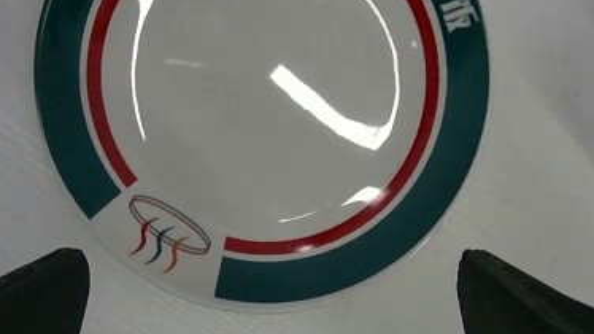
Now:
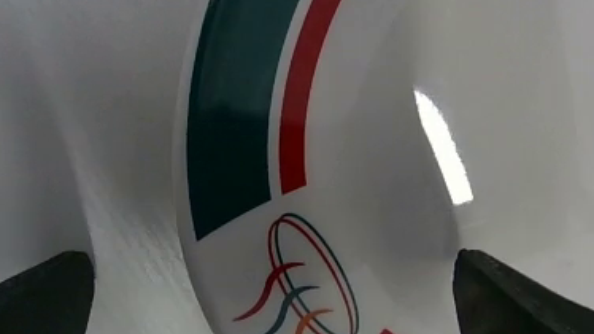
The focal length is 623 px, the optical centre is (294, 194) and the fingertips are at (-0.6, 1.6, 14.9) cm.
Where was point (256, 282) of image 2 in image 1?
[135, 233]
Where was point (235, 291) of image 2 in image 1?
[124, 240]
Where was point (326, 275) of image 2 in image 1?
[176, 220]
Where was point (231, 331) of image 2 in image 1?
[131, 260]
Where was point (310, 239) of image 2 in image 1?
[156, 205]
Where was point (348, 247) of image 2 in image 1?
[181, 202]
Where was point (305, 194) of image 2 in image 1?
[140, 184]
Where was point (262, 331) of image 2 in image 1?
[151, 256]
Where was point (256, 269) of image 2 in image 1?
[131, 227]
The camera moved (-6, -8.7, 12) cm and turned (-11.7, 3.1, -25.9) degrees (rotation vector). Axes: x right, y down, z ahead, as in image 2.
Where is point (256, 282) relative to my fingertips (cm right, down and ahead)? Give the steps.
In image 1: (135, 233)
Lens distortion: small
Corrected for the turn = (135, 233) rotated by (11.7, -3.1, 25.9) degrees = (124, 25)
Parallax in y = 25 - 282 = -257 px
Pixels from centre = 25 - 194 = -169 px
Depth = (focal length * move down - pixels from centre * move ahead) / parallax = (623 * (-8.7) - (-169) * 12) / (-257) = (-5420.1 - (-2028)) / (-257) = -3392.1 / (-257) = 13.2 cm
Right of the camera = (x - centre x) * depth / focal length = (256 - 294) * 13.2 / 623 = -0.8 cm
Down from the camera = (y - centre y) * depth / focal length = (282 - 194) * 13.2 / 623 = 1.9 cm
From the fingertips = (right, down, depth) - fingertips = (-0.8, 1.9, 13.2) - (-0.6, 1.6, 14.9) = (-0.2, 0.3, -1.7) cm
Between the fingers? maybe
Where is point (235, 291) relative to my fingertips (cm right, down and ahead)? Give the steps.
In image 1: (124, 240)
Lens distortion: small
Corrected for the turn = (124, 240) rotated by (11.7, -3.1, 25.9) degrees = (111, 26)
Parallax in y = 26 - 291 = -265 px
Pixels from centre = 26 - 194 = -168 px
Depth = (focal length * move down - pixels from centre * move ahead) / parallax = (623 * (-8.7) - (-168) * 12) / (-265) = (-5420.1 - (-2016)) / (-265) = -3404.1 / (-265) = 12.8 cm
Right of the camera = (x - centre x) * depth / focal length = (235 - 294) * 12.8 / 623 = -1.2 cm
Down from the camera = (y - centre y) * depth / focal length = (291 - 194) * 12.8 / 623 = 2.0 cm
From the fingertips = (right, down, depth) - fingertips = (-1.2, 2.0, 12.8) - (-0.6, 1.6, 14.9) = (-0.6, 0.4, -2.1) cm
Between the fingers? maybe
